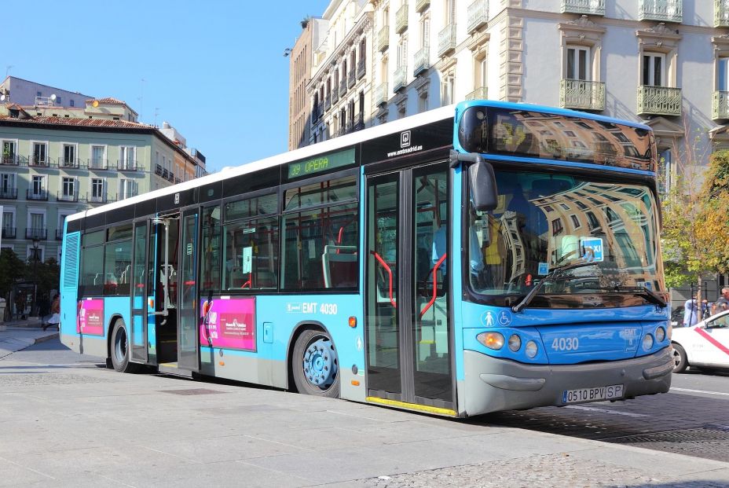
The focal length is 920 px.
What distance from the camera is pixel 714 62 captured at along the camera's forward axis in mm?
33438

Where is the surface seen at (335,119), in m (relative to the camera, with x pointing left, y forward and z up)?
(1.74, 56.09, 7.54)

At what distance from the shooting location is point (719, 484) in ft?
19.1

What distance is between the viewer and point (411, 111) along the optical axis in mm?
41125

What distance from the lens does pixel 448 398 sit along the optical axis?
855 cm

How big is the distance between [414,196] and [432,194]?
32 centimetres

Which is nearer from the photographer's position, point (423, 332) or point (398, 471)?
point (398, 471)

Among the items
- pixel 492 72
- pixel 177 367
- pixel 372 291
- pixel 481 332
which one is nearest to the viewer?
pixel 481 332

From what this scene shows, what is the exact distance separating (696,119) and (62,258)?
23.1m

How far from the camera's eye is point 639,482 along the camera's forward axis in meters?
5.89

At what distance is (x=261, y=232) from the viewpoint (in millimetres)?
11914

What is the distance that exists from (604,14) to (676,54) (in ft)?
10.5

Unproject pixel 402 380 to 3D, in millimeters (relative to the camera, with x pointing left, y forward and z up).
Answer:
(-379, 9188, -1361)

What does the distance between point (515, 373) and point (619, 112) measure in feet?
84.5

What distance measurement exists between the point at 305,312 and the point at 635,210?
13.1ft

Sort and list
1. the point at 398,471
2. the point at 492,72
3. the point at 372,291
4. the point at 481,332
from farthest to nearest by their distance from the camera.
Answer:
the point at 492,72, the point at 372,291, the point at 481,332, the point at 398,471

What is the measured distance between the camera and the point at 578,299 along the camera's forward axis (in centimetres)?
844

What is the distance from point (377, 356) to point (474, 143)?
2.52 m

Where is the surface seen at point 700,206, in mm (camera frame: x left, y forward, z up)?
(-10980, 30172, 1233)

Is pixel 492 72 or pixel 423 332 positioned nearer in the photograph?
pixel 423 332

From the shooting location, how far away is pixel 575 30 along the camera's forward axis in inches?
1253

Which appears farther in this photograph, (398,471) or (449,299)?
(449,299)

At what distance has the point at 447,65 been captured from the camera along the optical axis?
36594mm
